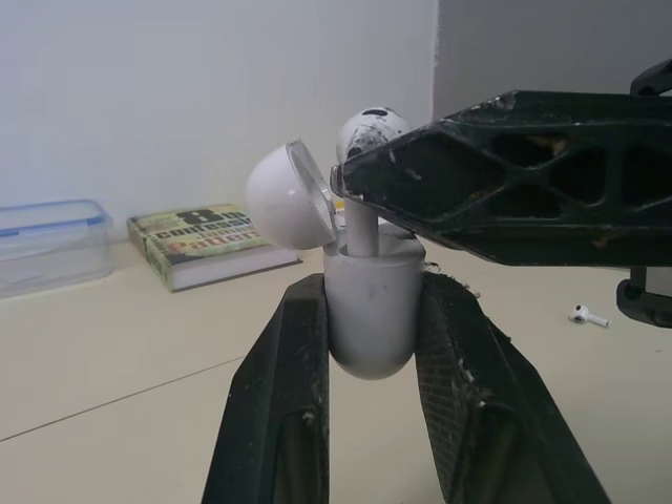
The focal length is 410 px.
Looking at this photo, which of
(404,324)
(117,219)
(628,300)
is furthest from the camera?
(117,219)

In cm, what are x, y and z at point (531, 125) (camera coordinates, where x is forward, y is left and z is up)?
(6.1, -2.9, 1.9)

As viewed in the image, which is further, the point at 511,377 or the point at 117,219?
the point at 117,219

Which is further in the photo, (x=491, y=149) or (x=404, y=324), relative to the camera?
(x=404, y=324)

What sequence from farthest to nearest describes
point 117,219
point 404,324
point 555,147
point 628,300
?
point 117,219
point 628,300
point 404,324
point 555,147

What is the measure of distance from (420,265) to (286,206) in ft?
0.094

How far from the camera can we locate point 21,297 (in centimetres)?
42.2

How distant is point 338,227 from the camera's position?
3.29 inches

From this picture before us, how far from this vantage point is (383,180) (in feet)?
0.215

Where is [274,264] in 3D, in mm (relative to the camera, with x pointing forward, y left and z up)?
(499, 76, -12)

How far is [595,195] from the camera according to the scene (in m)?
0.062

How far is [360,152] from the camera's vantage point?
7.3 cm

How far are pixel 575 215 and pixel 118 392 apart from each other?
0.303 meters

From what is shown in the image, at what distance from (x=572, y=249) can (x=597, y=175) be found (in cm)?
1.2

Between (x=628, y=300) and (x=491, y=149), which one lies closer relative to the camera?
(x=491, y=149)

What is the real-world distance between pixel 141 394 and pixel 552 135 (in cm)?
29.5

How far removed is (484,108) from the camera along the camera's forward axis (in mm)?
63

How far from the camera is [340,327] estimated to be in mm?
82

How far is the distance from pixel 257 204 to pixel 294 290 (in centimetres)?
1.9

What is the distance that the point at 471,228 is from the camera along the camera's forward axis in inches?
2.51

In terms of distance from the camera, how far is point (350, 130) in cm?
7.5

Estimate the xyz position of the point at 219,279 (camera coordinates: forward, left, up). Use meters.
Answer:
(0.464, 0.132, -0.029)
